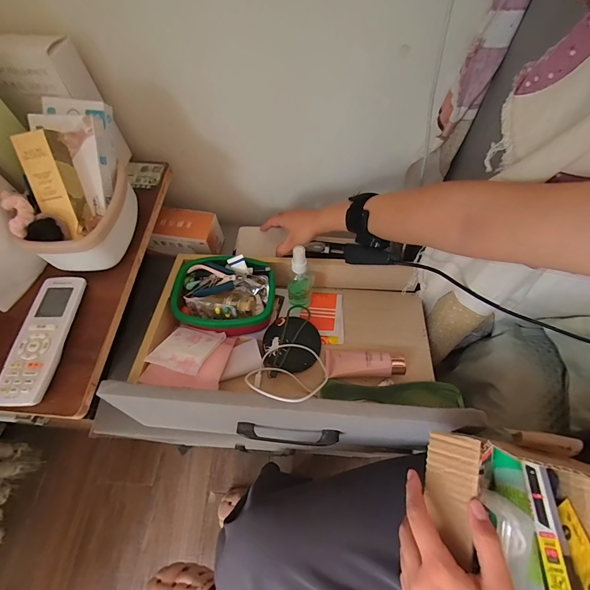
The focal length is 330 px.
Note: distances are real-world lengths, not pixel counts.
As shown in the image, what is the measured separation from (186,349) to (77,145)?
28.7 cm

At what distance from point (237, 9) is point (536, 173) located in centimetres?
43.4

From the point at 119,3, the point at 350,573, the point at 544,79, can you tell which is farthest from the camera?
the point at 119,3

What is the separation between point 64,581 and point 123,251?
34.05 inches

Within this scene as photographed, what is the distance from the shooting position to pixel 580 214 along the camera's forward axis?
0.774 ft

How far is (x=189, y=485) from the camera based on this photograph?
34.08 inches

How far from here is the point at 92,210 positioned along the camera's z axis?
0.42 metres

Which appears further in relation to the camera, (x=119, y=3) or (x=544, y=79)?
(x=119, y=3)

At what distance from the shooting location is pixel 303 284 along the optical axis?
0.56 metres

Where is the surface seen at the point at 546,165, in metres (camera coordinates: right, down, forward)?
(0.212, -0.109, 0.276)

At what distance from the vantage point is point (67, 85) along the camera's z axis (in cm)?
40.4

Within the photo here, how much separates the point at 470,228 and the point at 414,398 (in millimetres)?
274

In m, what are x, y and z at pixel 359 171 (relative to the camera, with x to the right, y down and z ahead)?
(0.117, -0.225, 0.595)

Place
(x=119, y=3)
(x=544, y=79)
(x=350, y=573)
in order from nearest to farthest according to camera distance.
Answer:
(x=544, y=79), (x=350, y=573), (x=119, y=3)

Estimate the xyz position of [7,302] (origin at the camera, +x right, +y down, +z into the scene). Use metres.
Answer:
(-0.366, 0.009, 0.416)

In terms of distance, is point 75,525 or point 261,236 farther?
point 75,525

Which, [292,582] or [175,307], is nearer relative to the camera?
[292,582]

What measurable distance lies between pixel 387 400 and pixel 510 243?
0.927 feet

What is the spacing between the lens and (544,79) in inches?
9.96

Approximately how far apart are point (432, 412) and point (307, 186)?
1.512 feet

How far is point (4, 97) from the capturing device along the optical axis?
41.8cm

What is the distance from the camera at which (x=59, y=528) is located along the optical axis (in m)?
0.82

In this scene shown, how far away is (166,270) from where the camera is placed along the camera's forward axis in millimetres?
625
